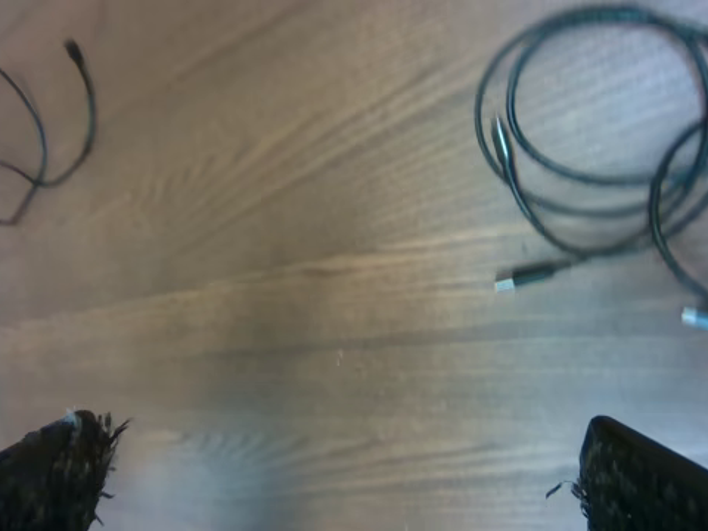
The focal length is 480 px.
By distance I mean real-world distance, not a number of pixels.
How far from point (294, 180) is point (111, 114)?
10.42 inches

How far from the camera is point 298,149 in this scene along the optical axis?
41.2 centimetres

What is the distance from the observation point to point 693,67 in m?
0.268

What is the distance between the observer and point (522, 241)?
330 mm

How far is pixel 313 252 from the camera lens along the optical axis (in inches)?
16.55

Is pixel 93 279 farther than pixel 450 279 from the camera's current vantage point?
Yes

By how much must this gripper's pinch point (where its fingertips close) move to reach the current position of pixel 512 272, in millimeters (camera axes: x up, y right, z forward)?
(30, 112, 242)

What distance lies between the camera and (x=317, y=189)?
0.408 metres

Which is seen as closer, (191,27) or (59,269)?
(191,27)

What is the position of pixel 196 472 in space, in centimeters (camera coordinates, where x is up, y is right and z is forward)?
(-24.1, -18.2, 55.3)

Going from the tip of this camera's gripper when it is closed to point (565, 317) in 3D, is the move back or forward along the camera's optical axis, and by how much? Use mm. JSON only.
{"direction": "forward", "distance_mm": 229}

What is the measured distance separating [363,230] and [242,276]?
0.145m

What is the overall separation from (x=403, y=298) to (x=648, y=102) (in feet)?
0.686

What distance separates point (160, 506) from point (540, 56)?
64.4 cm

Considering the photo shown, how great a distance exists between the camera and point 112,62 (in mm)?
518

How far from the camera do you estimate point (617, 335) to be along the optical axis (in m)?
0.310

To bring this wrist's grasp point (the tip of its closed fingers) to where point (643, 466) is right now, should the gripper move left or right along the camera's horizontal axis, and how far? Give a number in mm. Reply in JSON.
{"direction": "right", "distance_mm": 48}

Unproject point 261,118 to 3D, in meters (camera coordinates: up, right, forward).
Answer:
(0.131, -0.083, 0.427)

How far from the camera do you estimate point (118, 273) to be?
22.45 inches

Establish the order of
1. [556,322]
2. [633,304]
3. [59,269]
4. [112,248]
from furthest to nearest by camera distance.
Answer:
1. [59,269]
2. [112,248]
3. [556,322]
4. [633,304]

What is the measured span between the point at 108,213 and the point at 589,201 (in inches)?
20.12

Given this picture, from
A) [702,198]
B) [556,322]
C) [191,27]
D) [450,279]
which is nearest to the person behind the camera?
[702,198]

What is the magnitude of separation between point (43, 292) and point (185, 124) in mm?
373

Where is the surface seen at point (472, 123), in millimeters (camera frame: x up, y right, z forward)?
(100, 83, 335)

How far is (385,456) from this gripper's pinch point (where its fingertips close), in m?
0.348

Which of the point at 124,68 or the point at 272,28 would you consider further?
the point at 124,68

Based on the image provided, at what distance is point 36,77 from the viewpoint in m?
0.596
